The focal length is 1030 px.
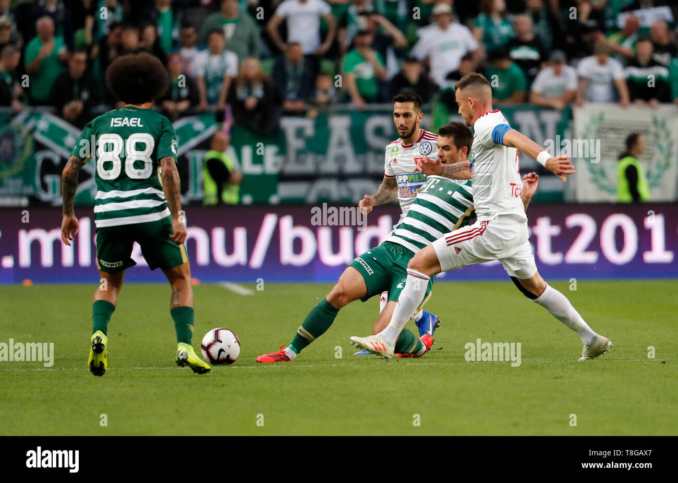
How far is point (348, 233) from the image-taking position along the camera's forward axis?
48.4 feet

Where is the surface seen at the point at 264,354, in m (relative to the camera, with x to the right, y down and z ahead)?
(-0.57, 0.86, 7.91)

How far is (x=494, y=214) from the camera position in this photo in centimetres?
690

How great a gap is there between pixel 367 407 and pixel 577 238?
9899 mm

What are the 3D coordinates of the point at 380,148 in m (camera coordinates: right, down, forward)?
(0.65, -1.45, 16.14)

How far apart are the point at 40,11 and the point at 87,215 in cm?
463

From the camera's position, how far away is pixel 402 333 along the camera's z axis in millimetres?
7582

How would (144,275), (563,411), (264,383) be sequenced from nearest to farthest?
(563,411) < (264,383) < (144,275)

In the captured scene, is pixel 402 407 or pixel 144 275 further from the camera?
pixel 144 275

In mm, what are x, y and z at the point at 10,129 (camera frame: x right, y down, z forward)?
(-5042, -1718, 15859)

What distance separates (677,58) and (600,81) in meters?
1.54

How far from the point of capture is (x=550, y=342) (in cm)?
853

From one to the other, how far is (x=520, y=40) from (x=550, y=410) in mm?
13049

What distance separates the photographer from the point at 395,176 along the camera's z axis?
8.34 m

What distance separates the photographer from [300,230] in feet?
48.6

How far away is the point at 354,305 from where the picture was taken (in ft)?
40.3

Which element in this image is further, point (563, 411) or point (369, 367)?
point (369, 367)

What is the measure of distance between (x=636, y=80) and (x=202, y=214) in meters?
7.69

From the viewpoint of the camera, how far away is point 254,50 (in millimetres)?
17078

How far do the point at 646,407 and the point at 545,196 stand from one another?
11.1 metres

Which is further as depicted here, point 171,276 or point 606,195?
point 606,195

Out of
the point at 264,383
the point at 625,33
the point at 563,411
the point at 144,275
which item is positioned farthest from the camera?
the point at 625,33

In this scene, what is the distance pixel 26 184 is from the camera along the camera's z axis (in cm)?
1584
